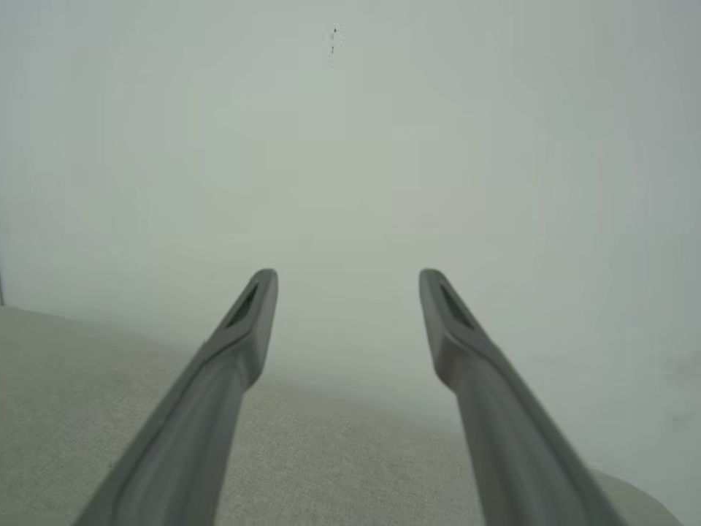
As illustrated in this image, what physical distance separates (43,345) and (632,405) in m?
0.911

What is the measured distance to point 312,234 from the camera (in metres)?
0.628

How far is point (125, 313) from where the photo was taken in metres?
0.758

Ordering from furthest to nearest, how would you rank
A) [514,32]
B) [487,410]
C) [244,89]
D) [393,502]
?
[244,89] → [514,32] → [393,502] → [487,410]

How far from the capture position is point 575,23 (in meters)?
0.483

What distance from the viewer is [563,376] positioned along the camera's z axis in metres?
0.585

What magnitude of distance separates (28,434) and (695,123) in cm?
88.6

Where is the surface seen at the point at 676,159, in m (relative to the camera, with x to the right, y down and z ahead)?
(0.455, -0.144, 0.490)

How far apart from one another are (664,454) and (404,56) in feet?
2.500

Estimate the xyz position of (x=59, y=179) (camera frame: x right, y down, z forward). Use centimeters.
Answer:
(-61.5, -17.7, 72.7)

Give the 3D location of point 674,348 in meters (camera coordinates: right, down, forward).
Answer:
(0.496, 0.131, 0.542)

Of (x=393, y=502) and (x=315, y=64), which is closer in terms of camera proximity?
(x=393, y=502)

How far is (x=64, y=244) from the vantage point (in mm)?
760

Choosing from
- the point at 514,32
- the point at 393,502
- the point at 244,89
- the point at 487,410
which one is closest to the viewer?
the point at 487,410

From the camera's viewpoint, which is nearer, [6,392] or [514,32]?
[6,392]

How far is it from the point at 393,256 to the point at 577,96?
351 millimetres

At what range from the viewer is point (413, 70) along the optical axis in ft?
1.771

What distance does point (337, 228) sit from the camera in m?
0.616

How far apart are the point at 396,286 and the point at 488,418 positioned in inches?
21.58

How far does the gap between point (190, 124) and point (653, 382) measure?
0.886 meters

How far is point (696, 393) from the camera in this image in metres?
0.548

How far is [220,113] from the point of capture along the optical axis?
62.0 centimetres

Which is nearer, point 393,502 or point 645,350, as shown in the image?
point 393,502
